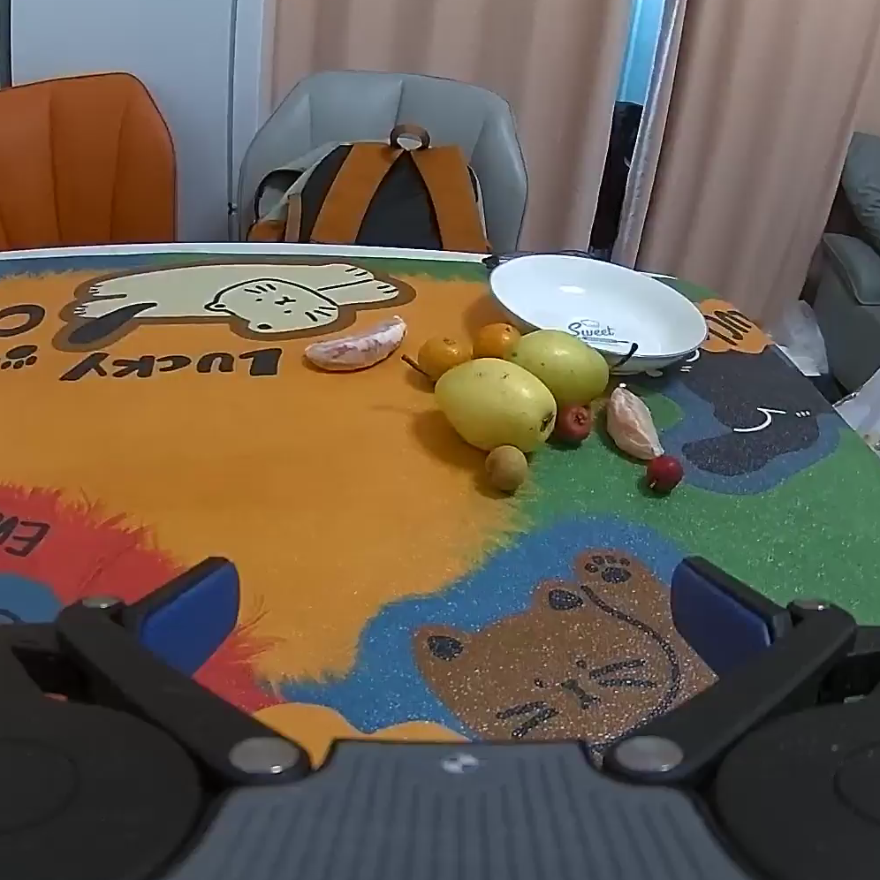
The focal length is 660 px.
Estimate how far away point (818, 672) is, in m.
0.073
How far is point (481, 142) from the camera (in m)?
1.002
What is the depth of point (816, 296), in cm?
210.2
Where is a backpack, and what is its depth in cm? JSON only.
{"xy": [377, 193], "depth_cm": 93.5}
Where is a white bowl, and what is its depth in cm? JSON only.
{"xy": [608, 305], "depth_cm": 64.1}
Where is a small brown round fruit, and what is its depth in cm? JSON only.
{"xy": [505, 465], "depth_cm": 40.1}
